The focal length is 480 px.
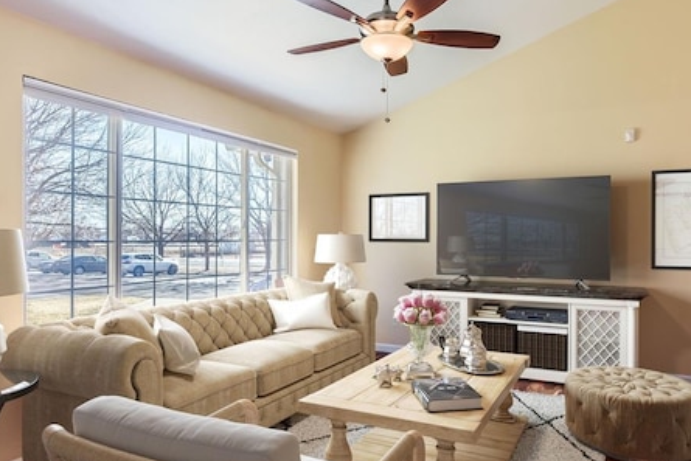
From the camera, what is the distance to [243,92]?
4191mm

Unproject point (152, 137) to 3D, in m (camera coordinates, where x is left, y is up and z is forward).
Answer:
(1.38, 0.67, 3.67)

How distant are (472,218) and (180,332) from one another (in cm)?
282

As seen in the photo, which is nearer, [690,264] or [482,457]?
[482,457]

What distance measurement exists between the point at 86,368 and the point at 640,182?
4.25 m

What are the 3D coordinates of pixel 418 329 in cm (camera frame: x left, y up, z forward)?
(-43, -57, 274)

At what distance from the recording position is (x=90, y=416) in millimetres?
1262

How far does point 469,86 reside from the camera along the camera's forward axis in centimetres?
480

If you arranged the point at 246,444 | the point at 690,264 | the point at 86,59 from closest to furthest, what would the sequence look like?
1. the point at 246,444
2. the point at 86,59
3. the point at 690,264

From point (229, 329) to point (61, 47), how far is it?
2046mm

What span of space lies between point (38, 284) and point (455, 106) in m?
3.81

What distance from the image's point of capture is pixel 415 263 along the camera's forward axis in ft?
16.7

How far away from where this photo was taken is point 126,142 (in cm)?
347

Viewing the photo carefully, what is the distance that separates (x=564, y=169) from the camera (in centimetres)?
431

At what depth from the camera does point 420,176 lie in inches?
200

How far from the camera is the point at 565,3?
3.89 m

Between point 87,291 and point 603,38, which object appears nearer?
point 87,291

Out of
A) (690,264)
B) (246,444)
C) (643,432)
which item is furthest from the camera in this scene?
(690,264)

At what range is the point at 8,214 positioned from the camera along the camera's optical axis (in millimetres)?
2734

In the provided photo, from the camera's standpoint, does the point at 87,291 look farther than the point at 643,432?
Yes

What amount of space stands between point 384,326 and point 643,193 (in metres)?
2.85

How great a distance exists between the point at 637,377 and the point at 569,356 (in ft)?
3.53

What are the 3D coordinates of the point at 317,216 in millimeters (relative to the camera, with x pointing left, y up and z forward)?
(281, 145, 5237)
